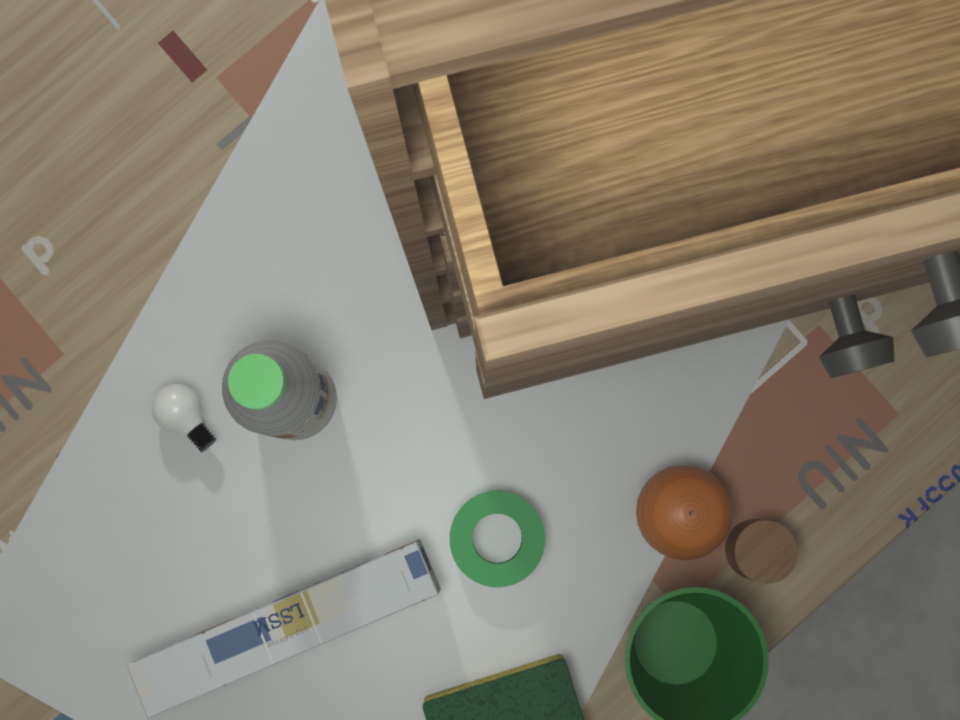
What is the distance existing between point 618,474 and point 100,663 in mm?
358

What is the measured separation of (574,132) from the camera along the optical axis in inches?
17.29

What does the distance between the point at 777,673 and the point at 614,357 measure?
1.32m

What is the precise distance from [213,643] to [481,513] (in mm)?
184

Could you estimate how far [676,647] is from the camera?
852mm

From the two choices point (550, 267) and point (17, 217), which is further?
point (17, 217)

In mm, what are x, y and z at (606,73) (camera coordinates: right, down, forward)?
(42, -96, 441)

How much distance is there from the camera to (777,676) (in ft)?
5.60

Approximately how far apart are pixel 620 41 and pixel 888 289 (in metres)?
0.16

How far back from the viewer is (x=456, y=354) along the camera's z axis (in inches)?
34.36

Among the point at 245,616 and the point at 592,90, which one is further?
the point at 245,616

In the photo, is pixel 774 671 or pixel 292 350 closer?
pixel 292 350

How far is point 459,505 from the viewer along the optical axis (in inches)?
34.00

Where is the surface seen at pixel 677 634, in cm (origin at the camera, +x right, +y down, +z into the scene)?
(12.8, 17.7, 85.2)

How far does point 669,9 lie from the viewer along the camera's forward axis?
1.120ft

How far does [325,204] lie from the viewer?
0.88 metres

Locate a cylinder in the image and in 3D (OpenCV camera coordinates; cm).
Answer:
(761, 550), at (17.7, 11.9, 82.7)

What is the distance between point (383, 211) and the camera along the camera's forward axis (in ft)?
2.89
